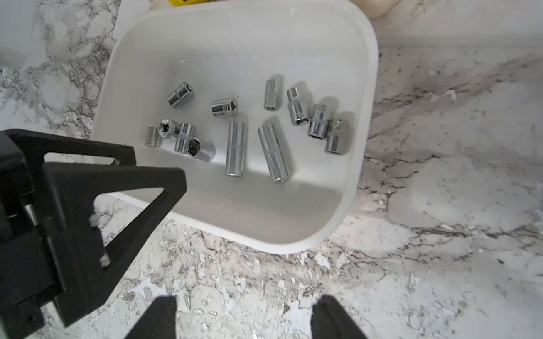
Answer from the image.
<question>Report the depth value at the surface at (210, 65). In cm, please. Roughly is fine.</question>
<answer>Around 28 cm</answer>
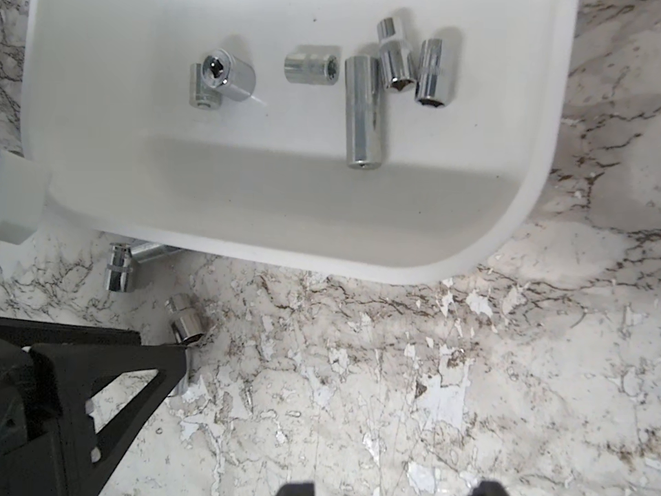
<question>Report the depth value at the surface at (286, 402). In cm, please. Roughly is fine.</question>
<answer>Around 25 cm</answer>
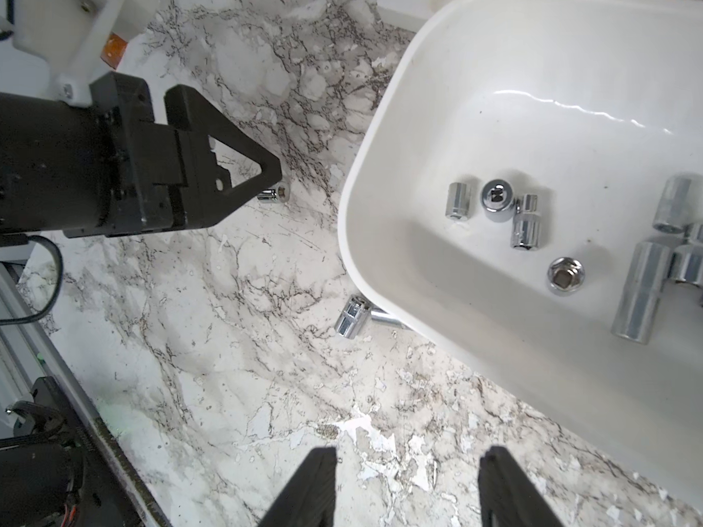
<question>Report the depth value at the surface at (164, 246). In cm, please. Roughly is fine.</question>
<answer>Around 37 cm</answer>
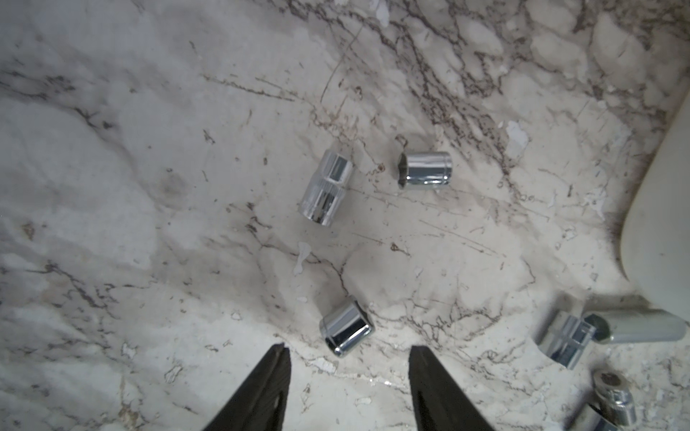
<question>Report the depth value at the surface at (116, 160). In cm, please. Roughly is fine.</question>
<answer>Around 11 cm</answer>
